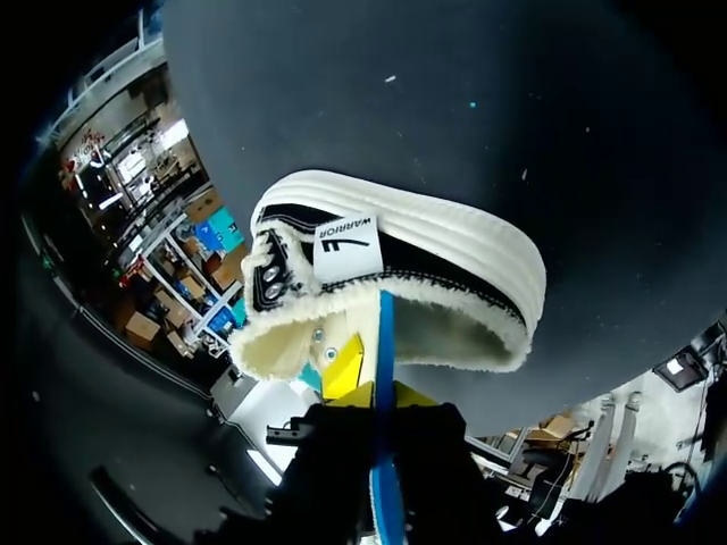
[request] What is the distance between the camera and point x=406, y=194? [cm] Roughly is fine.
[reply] It's 13 centimetres away.
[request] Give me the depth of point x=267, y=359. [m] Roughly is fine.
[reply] About 0.14 metres from the camera.
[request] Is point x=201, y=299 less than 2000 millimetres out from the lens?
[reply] Nope.
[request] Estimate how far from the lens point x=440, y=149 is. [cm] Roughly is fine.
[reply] Roughly 10 centimetres from the viewpoint.
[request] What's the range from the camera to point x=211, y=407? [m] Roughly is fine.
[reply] Roughly 3.33 metres.
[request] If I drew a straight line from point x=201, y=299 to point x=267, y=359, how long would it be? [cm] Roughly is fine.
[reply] ~330 centimetres
